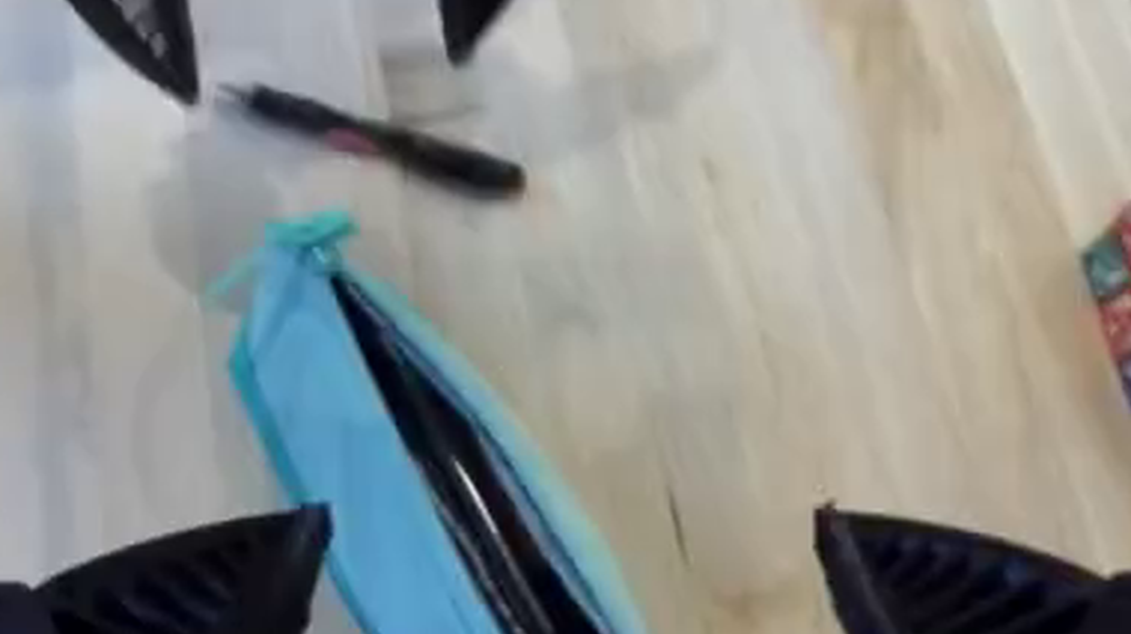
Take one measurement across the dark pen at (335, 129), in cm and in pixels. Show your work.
Actual span: about 13.9 cm
Endpoints: (231, 97), (521, 186)
Span in the image = sqrt((521 - 231)^2 + (186 - 97)^2) = 303 px
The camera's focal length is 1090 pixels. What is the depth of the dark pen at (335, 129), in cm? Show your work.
Depth = focal length * actual span / span in the image = 1090 * 13.9 / 303 = 50.0 cm
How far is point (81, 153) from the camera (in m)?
0.480
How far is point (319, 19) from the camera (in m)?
0.520
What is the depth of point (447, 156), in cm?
49.1
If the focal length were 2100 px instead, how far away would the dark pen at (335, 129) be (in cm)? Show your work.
Depth = focal length * actual span / span in the image = 2100 * 13.9 / 303 = 96.3 cm
